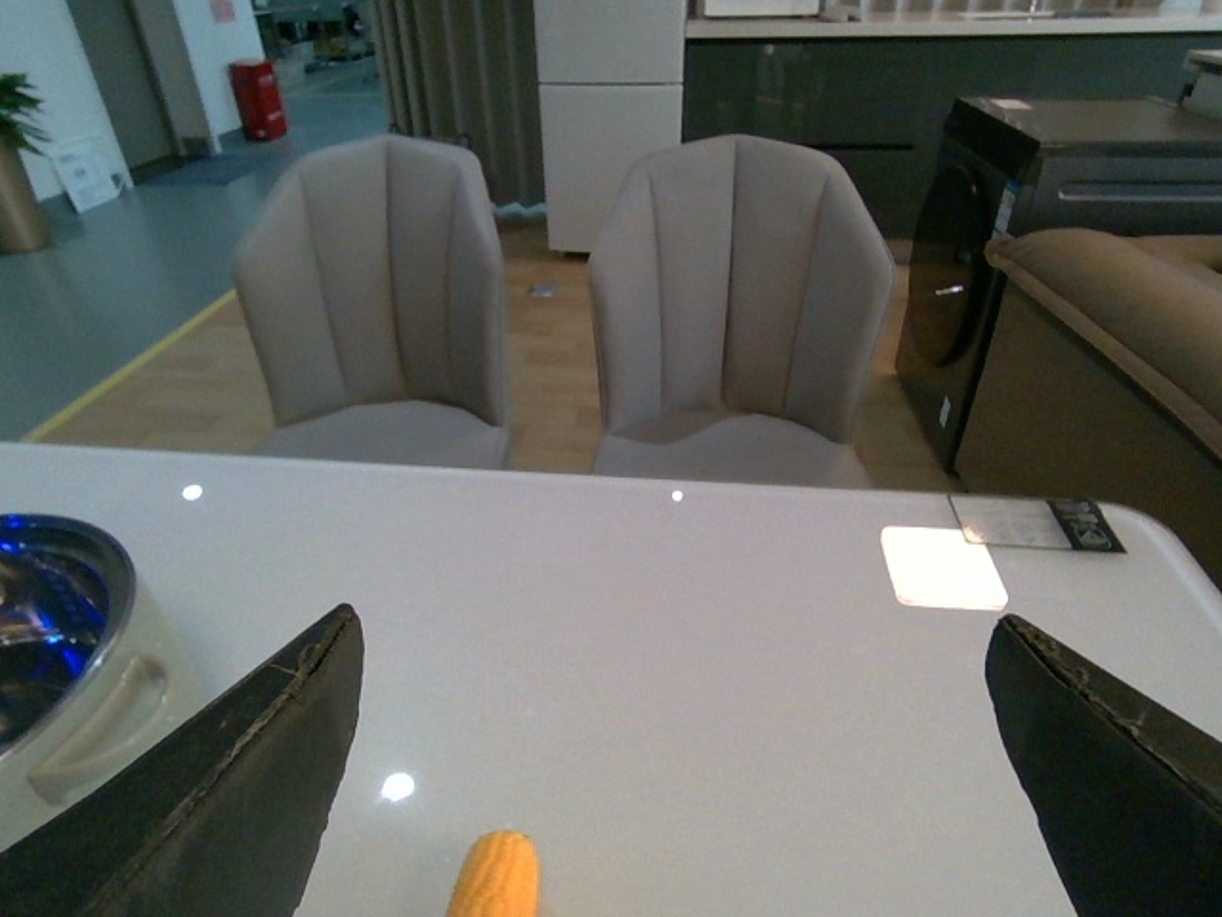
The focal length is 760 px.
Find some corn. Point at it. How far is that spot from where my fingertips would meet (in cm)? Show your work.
Where the fingertips would meet: at (671, 638), depth ≈ 10.0 cm
Corn: at (497, 875), depth ≈ 37.2 cm
Forward = object depth - fingertip depth = 37.2 - 10.0 = 27.2 cm
Right of the fingertips ≈ -6.4 cm
Down from the fingertips ≈ 17.9 cm
Distance = sqrt(forward^2 + right^2 + down^2) = sqrt(27.2^2 + (-6.4)^2 + 17.9^2) = 33.2 cm
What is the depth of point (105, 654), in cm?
38.0
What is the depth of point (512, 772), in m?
0.488
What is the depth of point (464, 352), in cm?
135.5
